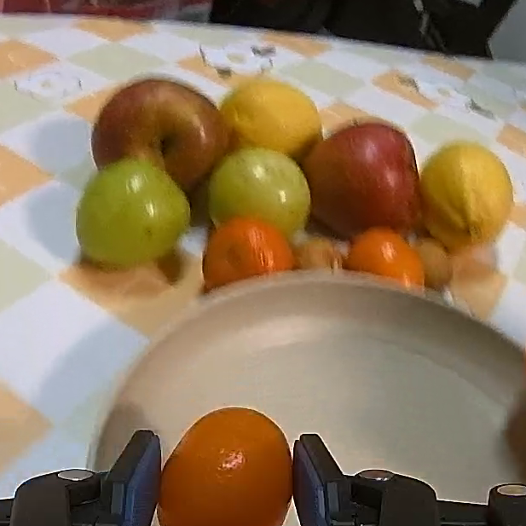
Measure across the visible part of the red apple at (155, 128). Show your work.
True size ~ 6.2 cm
Edges: (99, 114), (227, 147)
Size in pixels = sqrt((227 - 99)**2 + (147 - 114)**2) = 132 px
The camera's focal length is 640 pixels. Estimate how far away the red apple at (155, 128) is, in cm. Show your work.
Distance from the camera = focal length * true size / size in pixels = 640 * 6.2 / 132 = 30.1 cm
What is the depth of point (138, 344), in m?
0.25
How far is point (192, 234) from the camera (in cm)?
30.7
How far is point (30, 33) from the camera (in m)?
0.46
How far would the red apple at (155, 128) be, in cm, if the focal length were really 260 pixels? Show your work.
Distance from the camera = focal length * true size / size in pixels = 260 * 6.2 / 132 = 12.2 cm
